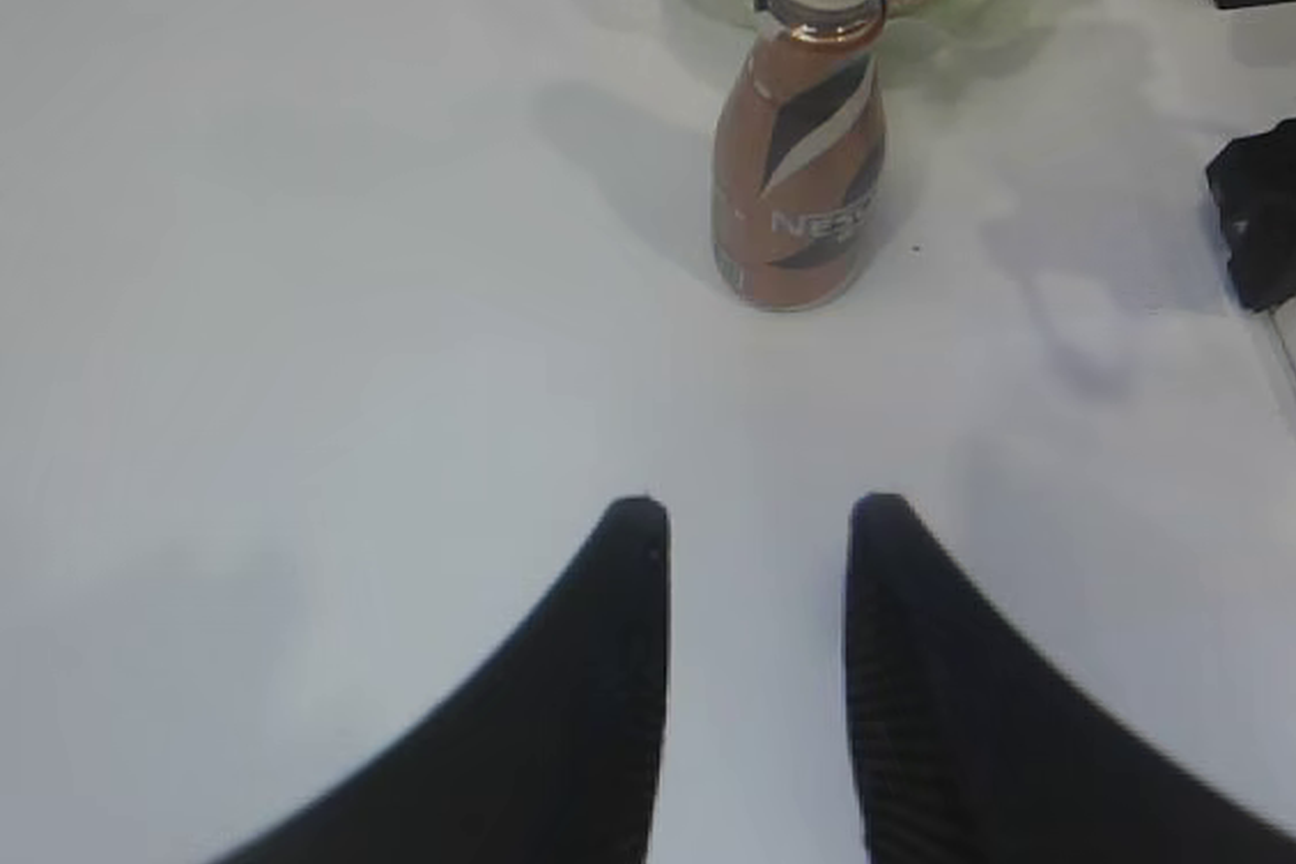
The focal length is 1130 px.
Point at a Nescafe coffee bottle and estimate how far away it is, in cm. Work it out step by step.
Location: (798, 134)
Edge pixels: (736, 82), (880, 111)
Apparent size = sqrt((880 - 736)^2 + (111 - 82)^2) = 147 px
Actual size: about 4.5 cm
Distance = focal length * actual size / apparent size = 1130 * 4.5 / 147 = 34.6 cm
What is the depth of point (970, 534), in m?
0.382
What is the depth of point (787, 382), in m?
0.410
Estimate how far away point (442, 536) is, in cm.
37.6
